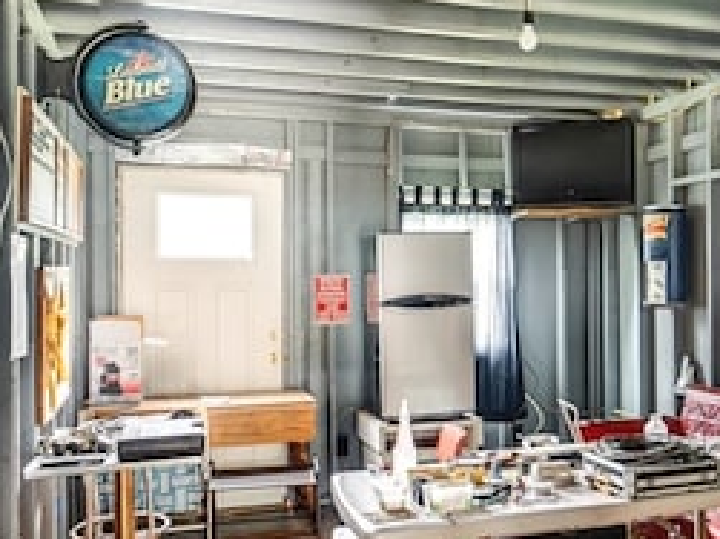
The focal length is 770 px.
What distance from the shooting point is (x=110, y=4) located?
4.06 m

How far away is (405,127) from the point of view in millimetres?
6048

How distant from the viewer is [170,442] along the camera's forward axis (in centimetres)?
369

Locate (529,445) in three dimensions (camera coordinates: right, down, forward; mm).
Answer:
(800, 820, 3490)

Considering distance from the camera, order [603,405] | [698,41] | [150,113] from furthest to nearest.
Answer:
[603,405]
[698,41]
[150,113]

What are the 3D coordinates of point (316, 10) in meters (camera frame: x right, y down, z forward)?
(-0.17, -1.22, 3.74)

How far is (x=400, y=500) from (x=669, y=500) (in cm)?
93

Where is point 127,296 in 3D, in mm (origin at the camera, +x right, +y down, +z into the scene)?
(-1533, 193, 5623)

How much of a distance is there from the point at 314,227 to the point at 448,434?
229 centimetres

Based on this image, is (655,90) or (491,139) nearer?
(655,90)

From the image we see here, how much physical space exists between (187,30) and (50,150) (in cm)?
100

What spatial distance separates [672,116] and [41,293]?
4.09 metres

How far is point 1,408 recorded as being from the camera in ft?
10.0

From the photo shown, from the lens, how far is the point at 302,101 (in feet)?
18.8

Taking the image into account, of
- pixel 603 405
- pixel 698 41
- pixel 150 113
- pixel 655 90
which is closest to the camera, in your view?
pixel 150 113

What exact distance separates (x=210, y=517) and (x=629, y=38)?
3.74m

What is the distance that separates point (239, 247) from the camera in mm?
5821

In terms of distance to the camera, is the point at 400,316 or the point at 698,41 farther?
the point at 400,316

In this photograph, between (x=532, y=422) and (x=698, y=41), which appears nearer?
(x=698, y=41)

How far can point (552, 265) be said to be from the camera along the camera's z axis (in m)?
6.33

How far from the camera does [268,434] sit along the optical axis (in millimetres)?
5121

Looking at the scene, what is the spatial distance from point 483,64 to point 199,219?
238cm

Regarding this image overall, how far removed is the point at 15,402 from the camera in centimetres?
318
